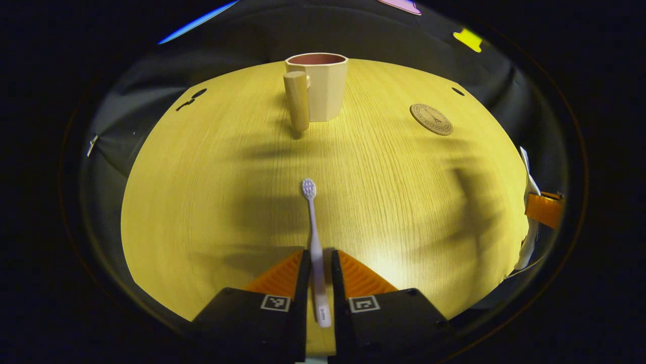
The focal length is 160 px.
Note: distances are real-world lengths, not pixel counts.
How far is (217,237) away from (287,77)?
190 millimetres

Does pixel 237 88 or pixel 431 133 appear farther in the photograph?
pixel 237 88

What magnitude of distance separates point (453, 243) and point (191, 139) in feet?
1.39

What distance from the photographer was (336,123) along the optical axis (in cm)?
20.2

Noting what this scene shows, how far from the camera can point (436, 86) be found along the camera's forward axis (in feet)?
0.89

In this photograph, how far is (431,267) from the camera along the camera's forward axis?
12.6cm

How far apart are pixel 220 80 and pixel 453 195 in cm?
59.7

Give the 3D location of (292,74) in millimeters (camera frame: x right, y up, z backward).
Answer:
(-25, 110, -107)

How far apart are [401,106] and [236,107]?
0.29 m

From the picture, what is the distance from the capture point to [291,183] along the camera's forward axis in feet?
0.55

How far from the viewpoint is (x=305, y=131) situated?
197 mm

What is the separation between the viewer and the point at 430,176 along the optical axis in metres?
0.17

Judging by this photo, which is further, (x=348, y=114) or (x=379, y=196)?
(x=348, y=114)

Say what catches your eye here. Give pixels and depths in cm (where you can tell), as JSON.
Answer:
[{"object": "tube", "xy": [527, 251]}, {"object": "pale toothbrush", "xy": [313, 234], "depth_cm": 14.2}, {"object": "round coaster", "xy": [431, 119], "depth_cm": 21.2}, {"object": "beige cup", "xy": [321, 86], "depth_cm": 14.6}, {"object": "yellow wooden table", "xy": [212, 191], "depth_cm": 16.3}]

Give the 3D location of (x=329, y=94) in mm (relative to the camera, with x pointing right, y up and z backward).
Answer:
(9, 120, -159)

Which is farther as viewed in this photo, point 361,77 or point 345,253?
point 361,77

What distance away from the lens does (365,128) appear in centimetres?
19.8

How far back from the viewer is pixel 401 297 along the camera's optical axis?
5.8cm
